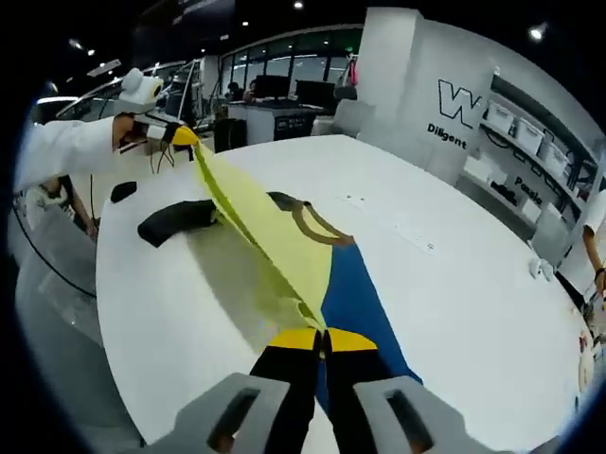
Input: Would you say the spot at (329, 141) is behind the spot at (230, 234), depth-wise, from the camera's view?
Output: yes
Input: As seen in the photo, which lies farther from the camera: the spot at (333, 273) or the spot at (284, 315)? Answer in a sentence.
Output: Ranking the spot at (333, 273) and the spot at (284, 315) by depth, the farther comes out as the spot at (333, 273).
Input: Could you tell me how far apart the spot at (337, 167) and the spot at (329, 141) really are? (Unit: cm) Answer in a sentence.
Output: From the spot at (337, 167) to the spot at (329, 141) it is 34.3 cm.
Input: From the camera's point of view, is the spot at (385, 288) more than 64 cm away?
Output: no
